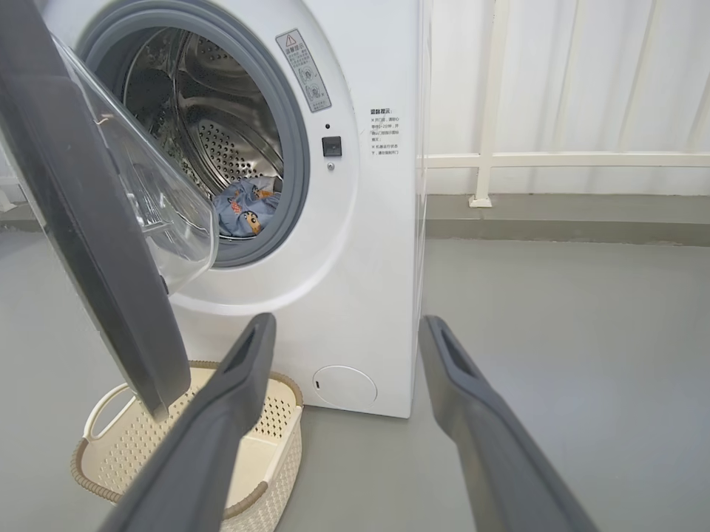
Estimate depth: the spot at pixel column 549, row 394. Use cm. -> around 64.4cm
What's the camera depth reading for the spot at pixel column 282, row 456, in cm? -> around 41.9cm
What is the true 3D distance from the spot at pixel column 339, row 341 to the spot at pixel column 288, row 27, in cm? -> around 38.8cm
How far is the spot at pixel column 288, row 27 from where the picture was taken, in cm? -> around 34.4cm
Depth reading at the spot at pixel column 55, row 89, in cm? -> around 15.1cm
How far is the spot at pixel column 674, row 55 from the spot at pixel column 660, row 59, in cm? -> around 3.4cm
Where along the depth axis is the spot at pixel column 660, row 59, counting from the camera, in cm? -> around 98.2cm
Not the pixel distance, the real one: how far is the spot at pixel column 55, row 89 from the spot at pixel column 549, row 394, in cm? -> around 74.5cm
